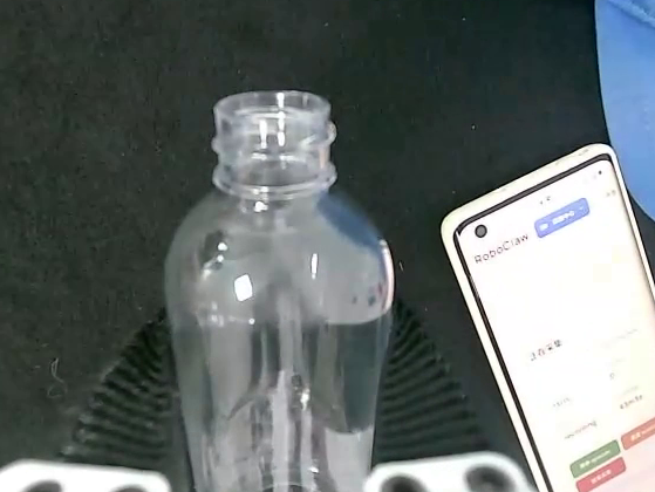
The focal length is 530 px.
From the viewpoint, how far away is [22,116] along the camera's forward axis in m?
0.172

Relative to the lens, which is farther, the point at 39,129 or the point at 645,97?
the point at 645,97

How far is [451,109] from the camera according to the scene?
0.655ft

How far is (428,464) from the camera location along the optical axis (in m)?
0.081

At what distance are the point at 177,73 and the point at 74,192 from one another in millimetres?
54

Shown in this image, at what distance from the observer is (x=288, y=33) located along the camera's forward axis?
18.5 cm

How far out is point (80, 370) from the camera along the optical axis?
0.188 metres

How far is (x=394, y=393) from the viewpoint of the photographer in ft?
0.326

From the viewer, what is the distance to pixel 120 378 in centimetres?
9.8

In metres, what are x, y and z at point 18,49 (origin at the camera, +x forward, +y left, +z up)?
(0.169, 0.101, 0.064)

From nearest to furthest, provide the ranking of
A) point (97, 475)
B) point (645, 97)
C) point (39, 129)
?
point (97, 475)
point (39, 129)
point (645, 97)

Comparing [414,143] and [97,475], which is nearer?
[97,475]

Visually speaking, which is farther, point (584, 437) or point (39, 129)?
point (584, 437)

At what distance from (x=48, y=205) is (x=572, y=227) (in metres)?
0.194

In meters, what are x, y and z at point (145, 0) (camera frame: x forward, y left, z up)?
(0.174, 0.060, 0.082)

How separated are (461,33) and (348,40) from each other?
0.042 meters

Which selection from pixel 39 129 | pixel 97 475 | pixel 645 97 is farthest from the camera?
pixel 645 97

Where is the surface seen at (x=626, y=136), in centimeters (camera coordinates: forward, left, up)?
(21.1, -11.6, 4.3)

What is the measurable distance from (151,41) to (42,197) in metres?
0.064

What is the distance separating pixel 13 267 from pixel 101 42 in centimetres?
8.2

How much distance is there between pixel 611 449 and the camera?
9.04 inches

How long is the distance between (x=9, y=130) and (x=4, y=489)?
137mm

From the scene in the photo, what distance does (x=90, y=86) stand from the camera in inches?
6.88
